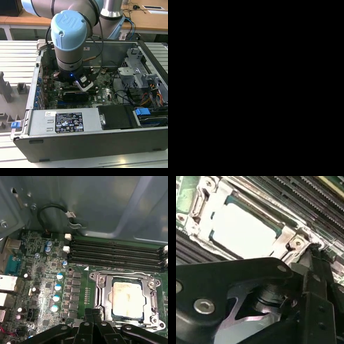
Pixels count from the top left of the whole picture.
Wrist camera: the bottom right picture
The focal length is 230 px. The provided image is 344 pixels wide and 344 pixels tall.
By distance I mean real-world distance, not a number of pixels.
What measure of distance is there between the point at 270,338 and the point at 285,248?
4.10 inches

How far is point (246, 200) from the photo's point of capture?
0.156 m

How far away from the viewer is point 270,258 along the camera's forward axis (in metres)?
0.120

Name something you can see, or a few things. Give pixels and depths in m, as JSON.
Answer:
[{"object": "cpu", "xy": [238, 230], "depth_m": 0.172}]

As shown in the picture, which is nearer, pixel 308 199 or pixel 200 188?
pixel 308 199

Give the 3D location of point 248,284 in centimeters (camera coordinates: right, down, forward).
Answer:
(-0.4, 1.0, 9.7)

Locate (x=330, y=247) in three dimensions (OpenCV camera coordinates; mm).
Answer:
(50, -9, 161)

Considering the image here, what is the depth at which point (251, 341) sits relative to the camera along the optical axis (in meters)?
0.071

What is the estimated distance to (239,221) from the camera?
0.546ft

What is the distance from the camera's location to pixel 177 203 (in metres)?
0.187

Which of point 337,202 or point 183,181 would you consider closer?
point 337,202

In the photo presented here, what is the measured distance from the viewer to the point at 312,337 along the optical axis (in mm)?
71

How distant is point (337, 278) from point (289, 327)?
0.111 metres

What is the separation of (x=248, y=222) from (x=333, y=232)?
5.8 centimetres

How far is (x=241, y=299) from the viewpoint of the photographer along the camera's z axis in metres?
0.103

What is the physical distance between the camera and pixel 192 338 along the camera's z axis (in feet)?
0.233

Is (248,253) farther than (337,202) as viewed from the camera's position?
Yes
